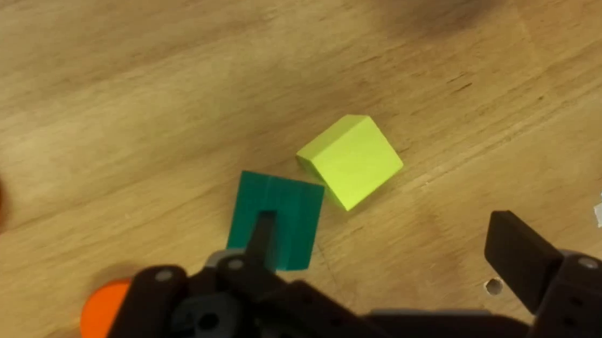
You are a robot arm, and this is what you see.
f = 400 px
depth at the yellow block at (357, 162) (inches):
6.9
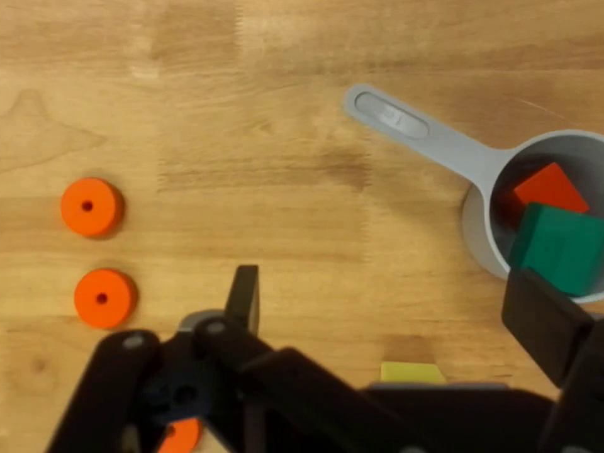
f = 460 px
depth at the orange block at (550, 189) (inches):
10.0
